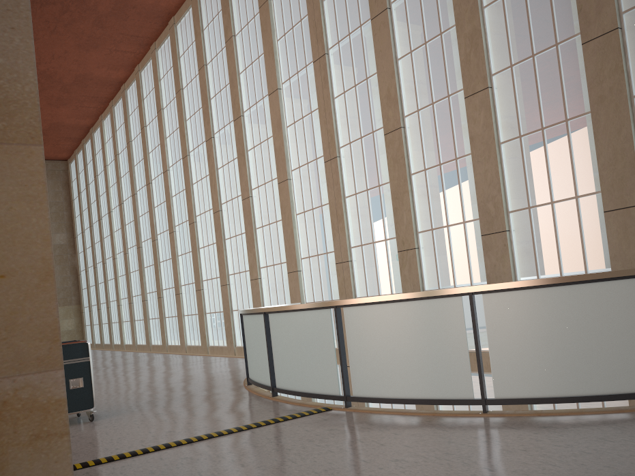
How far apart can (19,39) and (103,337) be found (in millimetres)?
47891

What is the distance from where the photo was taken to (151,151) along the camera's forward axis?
36914 mm

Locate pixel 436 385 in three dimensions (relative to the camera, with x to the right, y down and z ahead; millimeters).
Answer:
(1714, 2120, 8536)

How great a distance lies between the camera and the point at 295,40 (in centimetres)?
2245

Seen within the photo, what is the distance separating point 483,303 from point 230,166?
2087 cm

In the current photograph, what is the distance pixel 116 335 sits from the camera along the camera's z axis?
46667mm

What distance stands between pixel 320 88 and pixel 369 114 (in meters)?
2.78

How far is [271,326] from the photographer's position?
38.0ft

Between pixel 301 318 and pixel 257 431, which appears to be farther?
pixel 301 318

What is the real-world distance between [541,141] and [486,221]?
2.31 m

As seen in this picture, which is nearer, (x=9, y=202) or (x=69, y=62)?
(x=9, y=202)

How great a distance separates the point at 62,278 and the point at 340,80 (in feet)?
145

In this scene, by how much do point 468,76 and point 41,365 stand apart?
1275 cm

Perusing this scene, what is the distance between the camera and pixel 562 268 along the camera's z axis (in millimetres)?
13275

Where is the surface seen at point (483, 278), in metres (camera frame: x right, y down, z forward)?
(4.21, 1.03, 15.22)

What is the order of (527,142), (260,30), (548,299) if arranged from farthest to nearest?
(260,30)
(527,142)
(548,299)

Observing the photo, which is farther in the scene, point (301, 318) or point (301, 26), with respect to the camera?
point (301, 26)

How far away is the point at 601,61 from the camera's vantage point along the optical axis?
12.3m

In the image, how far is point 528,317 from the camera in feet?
26.0

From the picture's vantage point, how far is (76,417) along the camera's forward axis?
12079 millimetres

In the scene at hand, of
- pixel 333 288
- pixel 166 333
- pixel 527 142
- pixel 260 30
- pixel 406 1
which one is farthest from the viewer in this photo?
pixel 166 333

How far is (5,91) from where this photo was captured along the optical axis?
5580 mm

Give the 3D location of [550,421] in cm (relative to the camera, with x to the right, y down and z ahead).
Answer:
(290, 228, 734)
